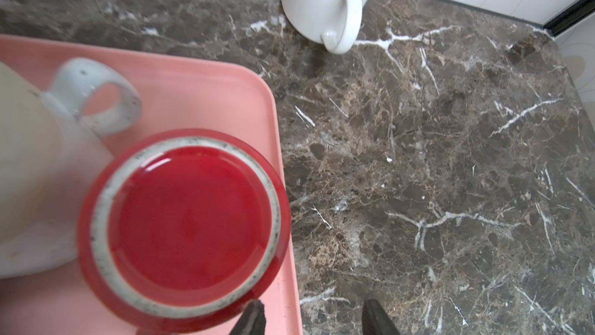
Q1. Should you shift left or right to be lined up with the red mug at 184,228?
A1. left

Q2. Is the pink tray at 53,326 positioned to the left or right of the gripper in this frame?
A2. left

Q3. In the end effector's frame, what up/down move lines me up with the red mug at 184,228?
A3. up by 29 mm

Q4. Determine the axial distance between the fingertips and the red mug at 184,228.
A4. 17 mm

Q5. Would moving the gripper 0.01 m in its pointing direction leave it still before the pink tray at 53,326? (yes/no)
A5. yes

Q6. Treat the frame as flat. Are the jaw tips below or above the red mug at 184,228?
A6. below

